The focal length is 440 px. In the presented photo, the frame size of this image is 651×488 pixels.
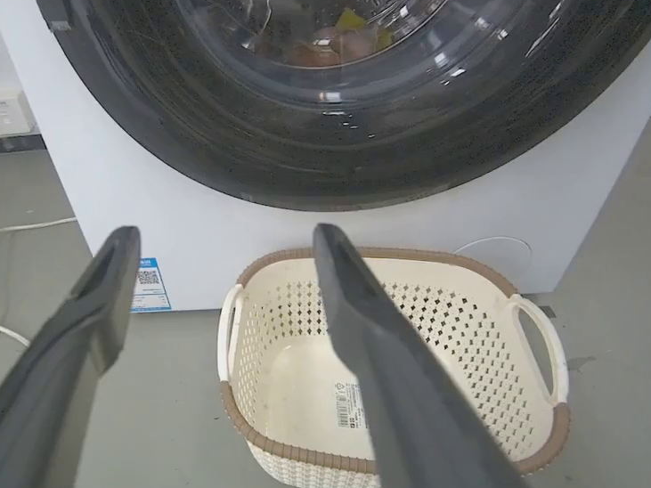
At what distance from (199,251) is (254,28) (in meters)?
0.27

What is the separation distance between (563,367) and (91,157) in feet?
1.59

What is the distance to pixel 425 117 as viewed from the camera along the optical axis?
16.41 inches

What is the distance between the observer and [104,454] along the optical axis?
1.630ft

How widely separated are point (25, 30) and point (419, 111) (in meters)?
0.36

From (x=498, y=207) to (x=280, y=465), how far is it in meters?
0.36

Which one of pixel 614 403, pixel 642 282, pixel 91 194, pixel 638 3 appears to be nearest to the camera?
pixel 638 3

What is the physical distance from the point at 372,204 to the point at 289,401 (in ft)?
0.89

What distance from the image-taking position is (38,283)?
67.3 centimetres

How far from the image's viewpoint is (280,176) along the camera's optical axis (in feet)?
1.40

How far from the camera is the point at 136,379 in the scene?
22.23 inches

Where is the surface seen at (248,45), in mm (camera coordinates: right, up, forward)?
(-70, 187, 392)

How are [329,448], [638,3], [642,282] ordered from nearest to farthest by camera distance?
[638,3] → [329,448] → [642,282]

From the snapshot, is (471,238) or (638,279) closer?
(471,238)

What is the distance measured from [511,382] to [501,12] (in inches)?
14.01

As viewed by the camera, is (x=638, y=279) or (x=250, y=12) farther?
(x=638, y=279)

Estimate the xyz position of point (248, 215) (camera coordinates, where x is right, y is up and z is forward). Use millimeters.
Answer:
(-89, 32, 502)

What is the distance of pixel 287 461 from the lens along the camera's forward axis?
1.271 feet

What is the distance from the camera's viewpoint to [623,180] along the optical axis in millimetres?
904

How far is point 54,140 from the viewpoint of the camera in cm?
39.4

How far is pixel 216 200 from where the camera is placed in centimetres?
48.1

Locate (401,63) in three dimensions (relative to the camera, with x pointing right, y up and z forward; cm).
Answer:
(7.3, 17.5, 43.2)

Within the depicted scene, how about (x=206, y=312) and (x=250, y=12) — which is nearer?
(x=250, y=12)
